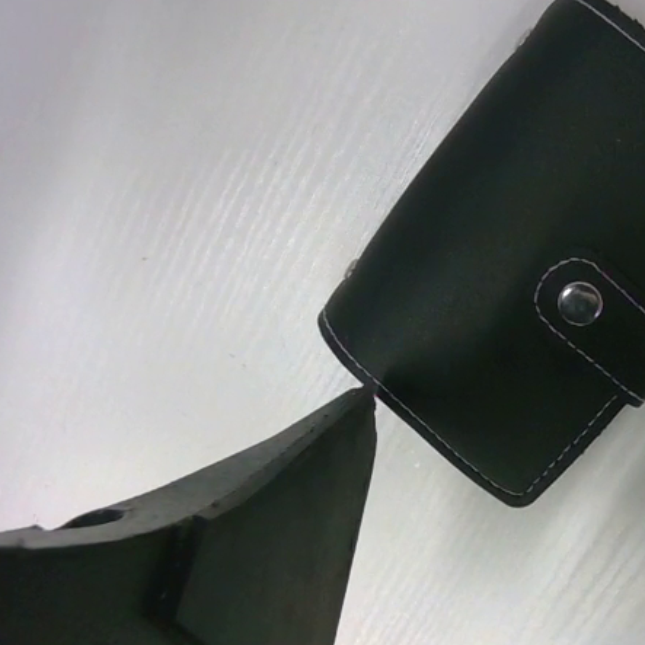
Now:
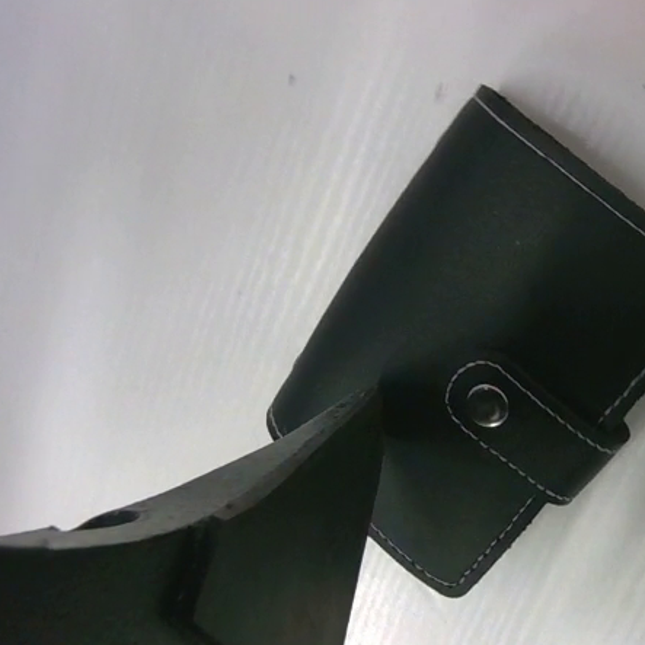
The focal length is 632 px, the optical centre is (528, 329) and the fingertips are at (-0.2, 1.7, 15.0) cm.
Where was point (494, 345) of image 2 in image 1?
[588, 243]
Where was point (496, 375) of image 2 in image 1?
[590, 272]
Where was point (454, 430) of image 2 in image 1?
[540, 330]
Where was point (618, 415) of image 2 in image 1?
out of view
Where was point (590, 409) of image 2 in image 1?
out of view
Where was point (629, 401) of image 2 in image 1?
out of view
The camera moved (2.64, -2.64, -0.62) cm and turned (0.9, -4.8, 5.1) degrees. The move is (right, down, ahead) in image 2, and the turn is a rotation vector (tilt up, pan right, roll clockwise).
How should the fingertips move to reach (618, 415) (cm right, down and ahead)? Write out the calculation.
Match in image 1: out of view, so can't triangulate
Depth ~ 14.0 cm
Right of the camera = (x - centre x) * depth / focal length = (618 - 528) * 14.0 / 632 = 2.0 cm
Down from the camera = (y - centre y) * depth / focal length = (415 - 329) * 14.0 / 632 = 1.9 cm
From the fingertips = (right, down, depth) - fingertips = (2.0, 1.9, 14.0) - (-0.2, 1.7, 15.0) = (2.2, 0.2, -1.0) cm
Between the fingers? maybe
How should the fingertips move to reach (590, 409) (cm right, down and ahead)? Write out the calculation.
Match in image 1: out of view, so can't triangulate
Depth ~ 13.9 cm
Right of the camera = (x - centre x) * depth / focal length = (590 - 528) * 13.9 / 632 = 1.4 cm
Down from the camera = (y - centre y) * depth / focal length = (409 - 329) * 13.9 / 632 = 1.8 cm
From the fingertips = (right, down, depth) - fingertips = (1.4, 1.8, 13.9) - (-0.2, 1.7, 15.0) = (1.6, 0.1, -1.1) cm
Between the fingers? yes
